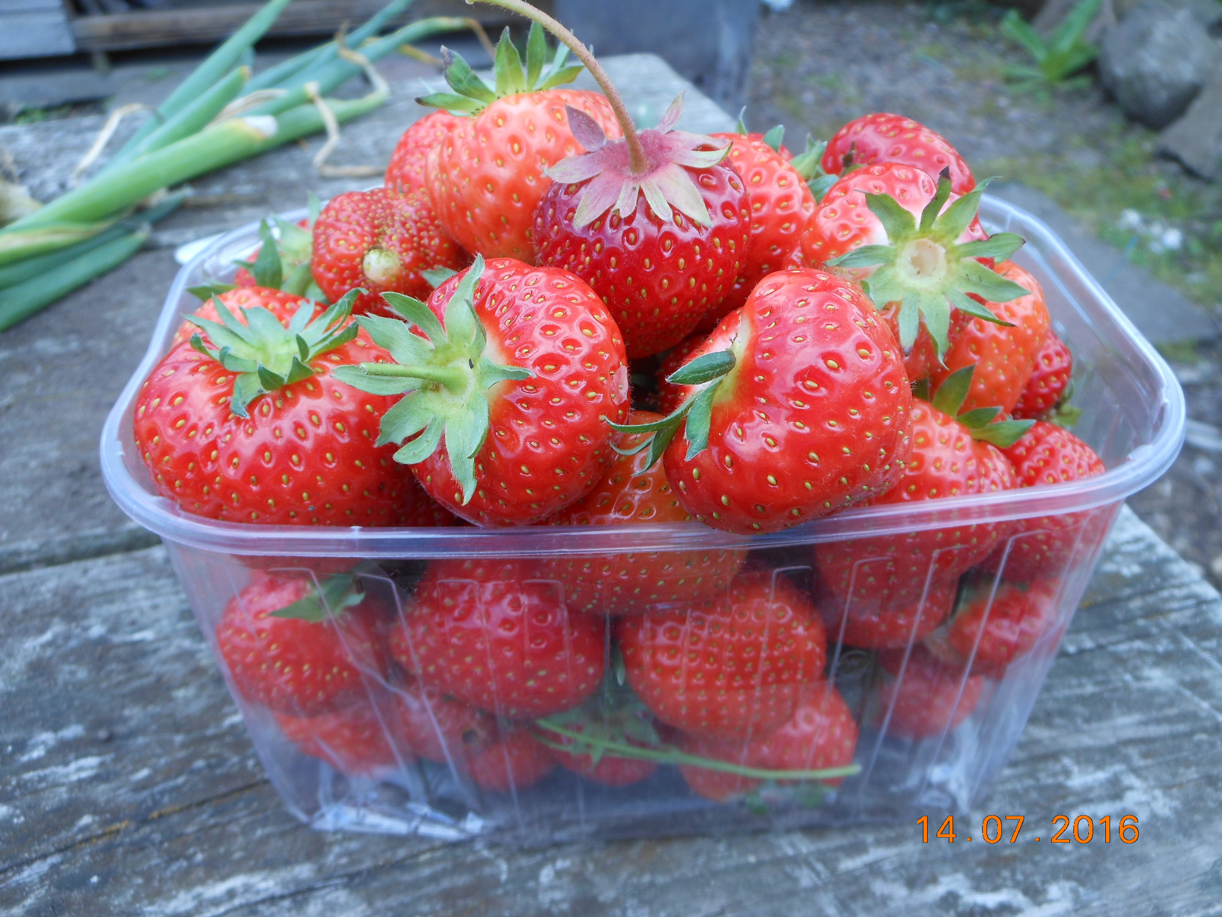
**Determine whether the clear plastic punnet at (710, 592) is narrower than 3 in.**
No.

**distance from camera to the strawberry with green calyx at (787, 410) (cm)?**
It's about 20.3 cm away.

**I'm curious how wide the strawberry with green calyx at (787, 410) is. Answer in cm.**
Something like 4.5 cm.

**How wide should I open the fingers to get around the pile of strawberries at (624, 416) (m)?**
That'd be about 0.176 m.

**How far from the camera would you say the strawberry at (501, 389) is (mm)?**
It's roughly 209 mm from the lens.

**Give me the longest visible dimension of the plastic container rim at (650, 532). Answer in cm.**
Around 18.6 cm long.

